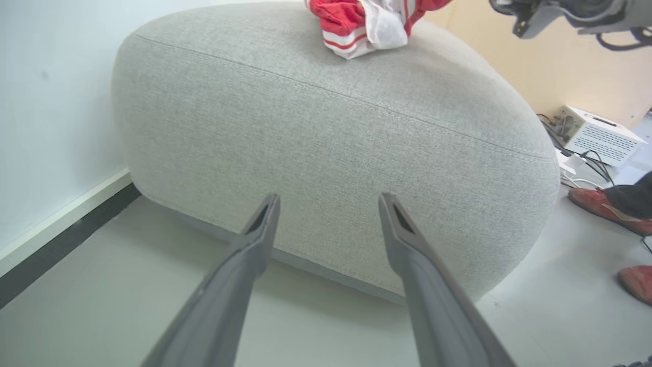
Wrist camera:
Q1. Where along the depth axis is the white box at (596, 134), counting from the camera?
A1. 39.7 inches

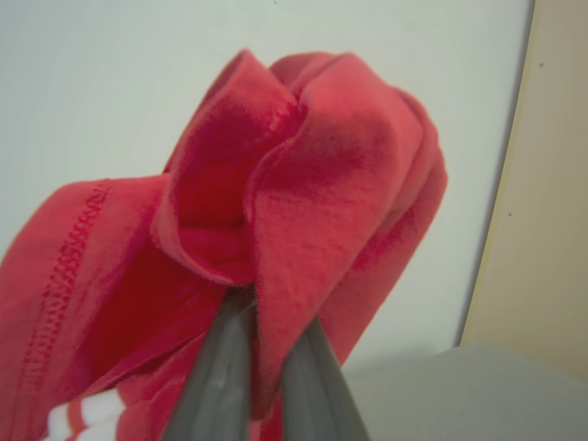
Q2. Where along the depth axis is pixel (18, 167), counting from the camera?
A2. 11.5 inches

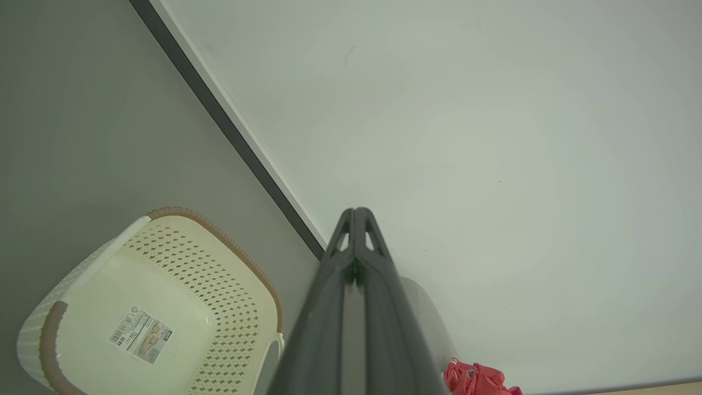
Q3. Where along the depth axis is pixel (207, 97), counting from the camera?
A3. 22.2 inches

